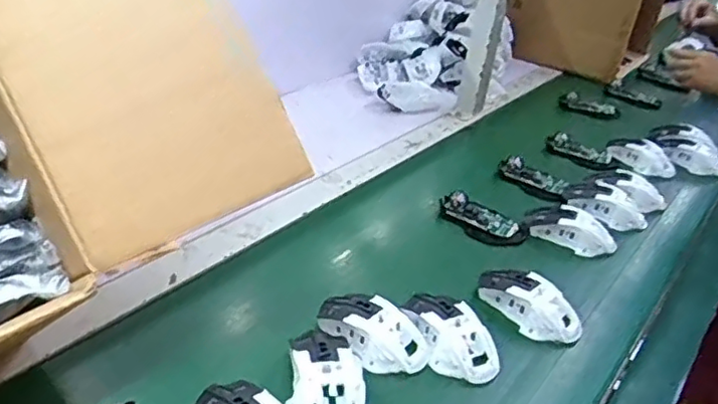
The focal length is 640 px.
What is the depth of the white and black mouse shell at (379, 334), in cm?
60.9
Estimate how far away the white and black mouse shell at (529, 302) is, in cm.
67.5
